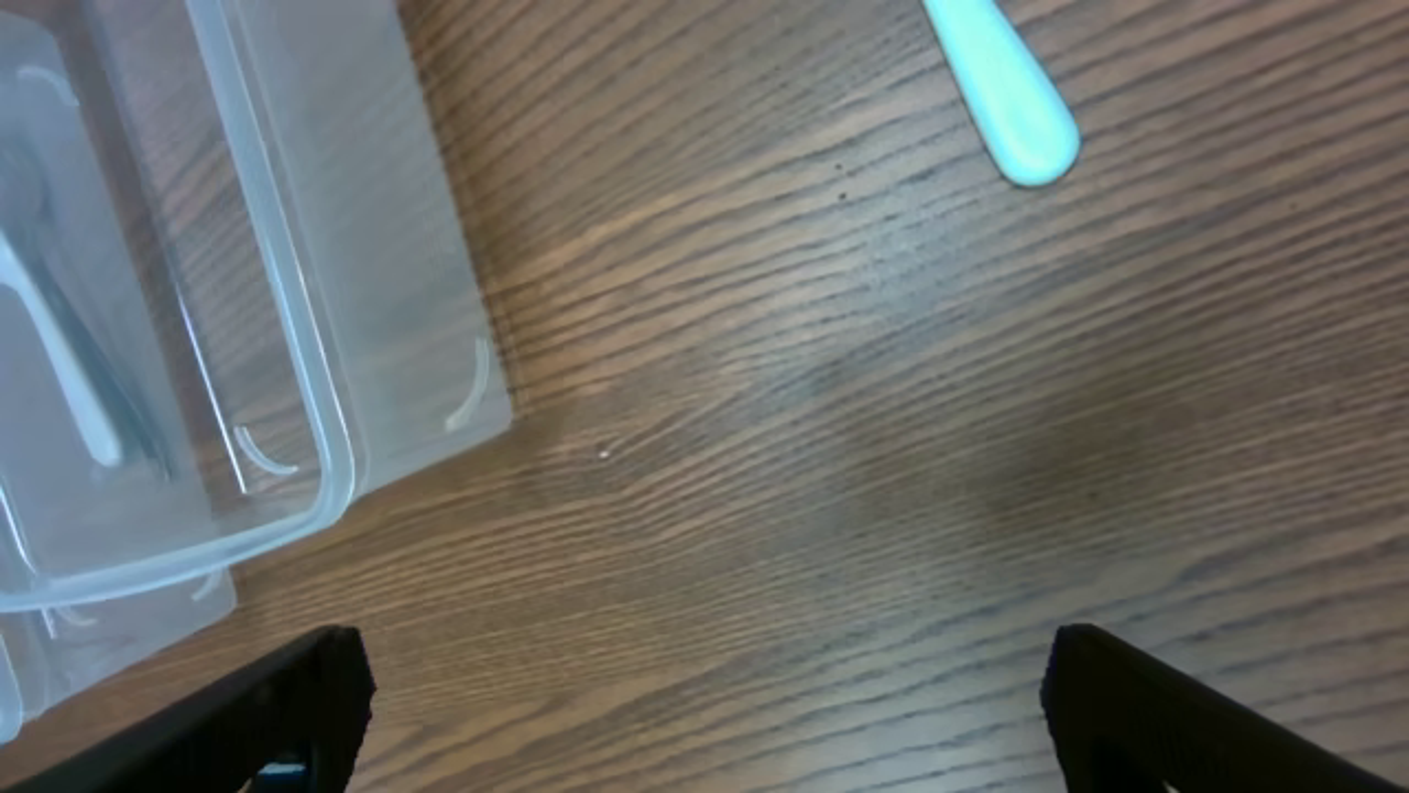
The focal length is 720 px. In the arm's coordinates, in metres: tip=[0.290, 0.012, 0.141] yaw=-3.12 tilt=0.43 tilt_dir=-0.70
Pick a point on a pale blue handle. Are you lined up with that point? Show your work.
Pale blue handle: at (1020, 111)
Spot straight below the gripper: (847, 437)
Gap right in the picture ≈ 0.045 m
Gap up in the picture ≈ 0.099 m
Picture right, in the arm's axes = (cos(yaw), sin(yaw)) = (cos(-3.12), sin(-3.12)) = (-1.000, -0.022)
Picture up, in the arm's axes = (-sin(yaw), cos(yaw)) = (0.022, -1.000)
Move = gap right × picture right + gap up × picture up = 0.045 × (-1.000, -0.022) + 0.099 × (0.022, -1.000) = (-0.043, -0.100) m
Goal = tip + move = (0.290, 0.012) + (-0.043, -0.100) = (0.247, -0.088) m
Length of the move = √((-0.043)² + (-0.100)²) = 0.109 m
Lined up (within 0.02 m)? 0.109 ≥ 0.02, so no
